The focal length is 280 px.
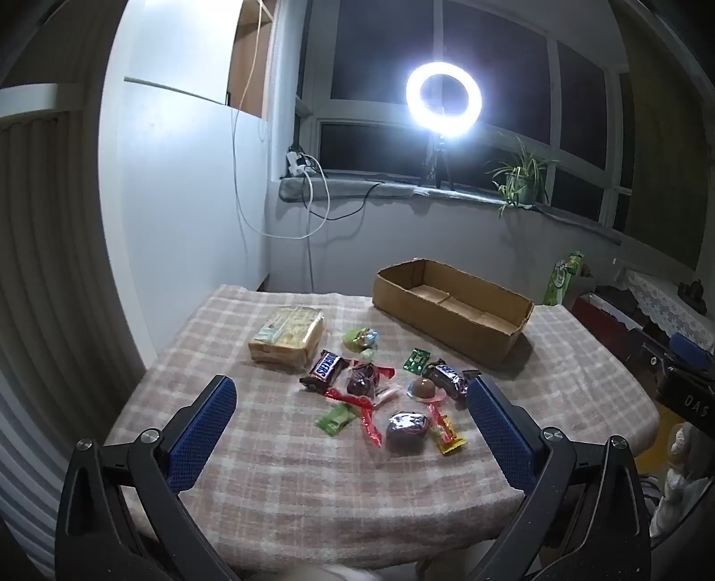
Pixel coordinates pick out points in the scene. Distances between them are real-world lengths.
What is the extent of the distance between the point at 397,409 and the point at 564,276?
96.4cm

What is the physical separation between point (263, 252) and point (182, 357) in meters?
0.56

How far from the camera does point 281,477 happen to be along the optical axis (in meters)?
0.20

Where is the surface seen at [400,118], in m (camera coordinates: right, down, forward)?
(0.273, -1.013, 1.302)

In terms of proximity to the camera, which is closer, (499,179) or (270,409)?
(270,409)

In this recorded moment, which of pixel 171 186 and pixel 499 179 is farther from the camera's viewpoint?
pixel 499 179

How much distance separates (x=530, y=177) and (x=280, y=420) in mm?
980

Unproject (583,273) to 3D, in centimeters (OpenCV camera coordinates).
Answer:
(94.1, -9.9, 82.1)

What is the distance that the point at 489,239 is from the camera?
859 millimetres

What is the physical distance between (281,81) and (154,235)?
74.2cm

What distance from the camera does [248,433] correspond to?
0.24 metres

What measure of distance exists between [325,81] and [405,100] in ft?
1.54

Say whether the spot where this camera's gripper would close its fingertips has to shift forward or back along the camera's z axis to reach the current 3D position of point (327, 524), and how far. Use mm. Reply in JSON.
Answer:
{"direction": "forward", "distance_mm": 34}

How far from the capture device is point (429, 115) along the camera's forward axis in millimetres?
739

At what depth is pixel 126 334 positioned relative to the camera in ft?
0.87

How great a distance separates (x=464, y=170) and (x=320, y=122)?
2.908ft

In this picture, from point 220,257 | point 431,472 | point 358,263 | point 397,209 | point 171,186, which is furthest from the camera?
point 358,263

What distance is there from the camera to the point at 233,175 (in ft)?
1.80

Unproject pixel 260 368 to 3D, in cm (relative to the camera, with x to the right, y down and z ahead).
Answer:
(-11.8, 9.1, 33.2)

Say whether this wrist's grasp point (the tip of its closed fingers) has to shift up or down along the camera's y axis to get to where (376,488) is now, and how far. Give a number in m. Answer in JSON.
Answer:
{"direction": "down", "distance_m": 0.132}

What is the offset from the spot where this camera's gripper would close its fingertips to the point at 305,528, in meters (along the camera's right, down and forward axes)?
(-0.037, 0.149, 0.029)

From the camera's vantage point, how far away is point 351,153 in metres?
1.44

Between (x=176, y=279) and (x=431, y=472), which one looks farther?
(x=176, y=279)

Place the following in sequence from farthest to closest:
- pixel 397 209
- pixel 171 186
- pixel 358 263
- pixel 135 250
pixel 358 263
pixel 397 209
pixel 171 186
pixel 135 250

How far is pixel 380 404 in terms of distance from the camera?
0.29 metres

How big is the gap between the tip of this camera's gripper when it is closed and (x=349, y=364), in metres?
0.23

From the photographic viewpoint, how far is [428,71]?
0.65 meters
